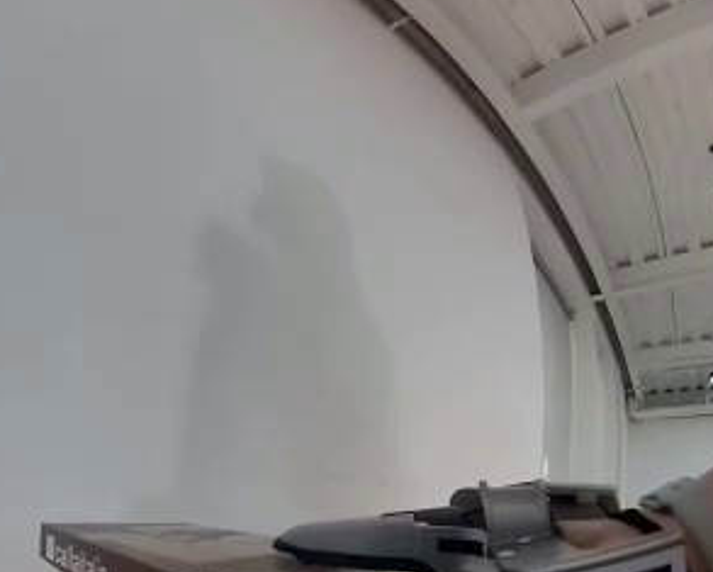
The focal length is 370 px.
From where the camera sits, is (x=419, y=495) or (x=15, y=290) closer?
(x=15, y=290)

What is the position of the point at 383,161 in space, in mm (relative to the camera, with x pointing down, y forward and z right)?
(-323, 1043, 78)

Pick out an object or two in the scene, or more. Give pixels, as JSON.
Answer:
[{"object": "book", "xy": [154, 558]}]

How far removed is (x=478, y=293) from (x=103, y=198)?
1.068m

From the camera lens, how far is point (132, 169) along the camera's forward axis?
0.492 meters

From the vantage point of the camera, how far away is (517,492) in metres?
0.169

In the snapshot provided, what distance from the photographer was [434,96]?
1.607 m

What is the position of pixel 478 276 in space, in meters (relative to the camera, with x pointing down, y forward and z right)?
(-0.038, 1.267, 0.384)

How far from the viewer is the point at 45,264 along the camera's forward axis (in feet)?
1.145

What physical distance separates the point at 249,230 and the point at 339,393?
0.320 meters

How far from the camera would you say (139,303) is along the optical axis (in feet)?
1.400

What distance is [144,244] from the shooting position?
0.463 metres

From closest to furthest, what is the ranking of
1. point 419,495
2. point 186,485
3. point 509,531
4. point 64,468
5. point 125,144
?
1. point 509,531
2. point 64,468
3. point 186,485
4. point 125,144
5. point 419,495

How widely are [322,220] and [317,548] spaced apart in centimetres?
66.2

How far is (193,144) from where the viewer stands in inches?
23.47

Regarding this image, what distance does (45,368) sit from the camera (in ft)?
1.003

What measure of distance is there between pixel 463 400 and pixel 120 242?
88.1 centimetres

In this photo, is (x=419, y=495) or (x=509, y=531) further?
(x=419, y=495)
